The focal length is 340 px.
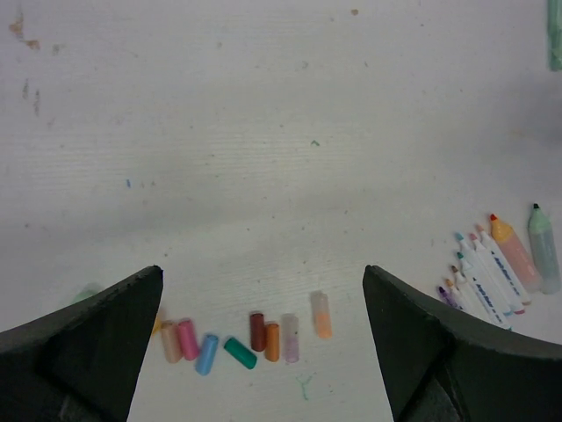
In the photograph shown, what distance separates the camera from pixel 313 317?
31.6 centimetres

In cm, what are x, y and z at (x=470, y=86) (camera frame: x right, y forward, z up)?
(18.7, 34.5, 12.9)

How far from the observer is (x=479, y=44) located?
34.5 centimetres

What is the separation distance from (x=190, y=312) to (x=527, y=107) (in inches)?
15.81

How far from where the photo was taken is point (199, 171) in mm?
282

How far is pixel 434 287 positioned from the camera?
0.347m

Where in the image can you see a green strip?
[555, 35]

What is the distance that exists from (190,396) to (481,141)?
0.372 m

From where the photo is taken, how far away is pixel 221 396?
0.298 meters

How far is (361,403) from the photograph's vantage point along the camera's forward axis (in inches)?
13.16

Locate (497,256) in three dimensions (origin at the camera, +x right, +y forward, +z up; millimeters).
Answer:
(222, 357, -45)

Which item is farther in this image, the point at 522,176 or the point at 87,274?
the point at 522,176

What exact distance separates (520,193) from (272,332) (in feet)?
0.995

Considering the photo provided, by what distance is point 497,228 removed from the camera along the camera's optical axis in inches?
13.89

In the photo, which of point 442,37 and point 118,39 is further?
point 442,37

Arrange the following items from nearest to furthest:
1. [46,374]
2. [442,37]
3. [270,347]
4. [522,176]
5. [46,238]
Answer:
[46,374]
[46,238]
[270,347]
[442,37]
[522,176]

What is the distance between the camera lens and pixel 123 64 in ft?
0.862
